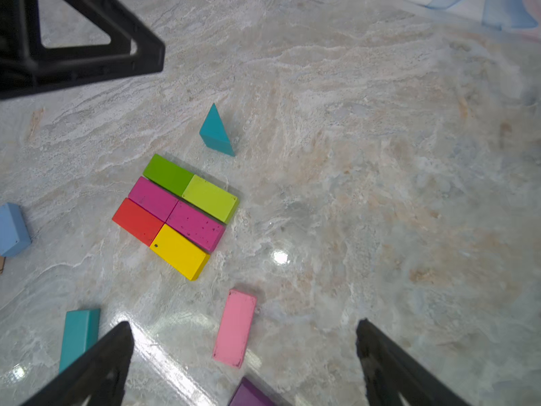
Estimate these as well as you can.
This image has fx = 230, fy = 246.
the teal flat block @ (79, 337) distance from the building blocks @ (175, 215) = 15.3 cm
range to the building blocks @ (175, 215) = 25.1 cm
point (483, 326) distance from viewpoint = 23.2 cm
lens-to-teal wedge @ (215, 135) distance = 26.2 cm
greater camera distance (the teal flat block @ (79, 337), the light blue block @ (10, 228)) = the light blue block
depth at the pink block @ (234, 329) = 21.9 cm
